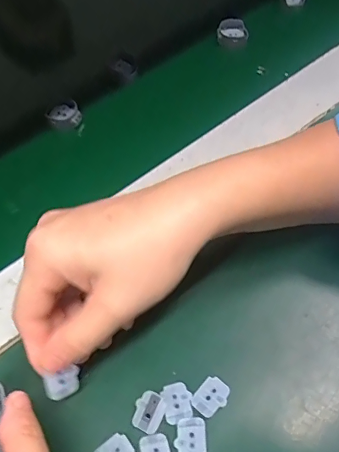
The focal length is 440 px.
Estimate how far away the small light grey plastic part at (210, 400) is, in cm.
25.7
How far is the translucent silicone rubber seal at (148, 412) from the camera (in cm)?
25.1
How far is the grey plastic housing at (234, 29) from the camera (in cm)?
41.4
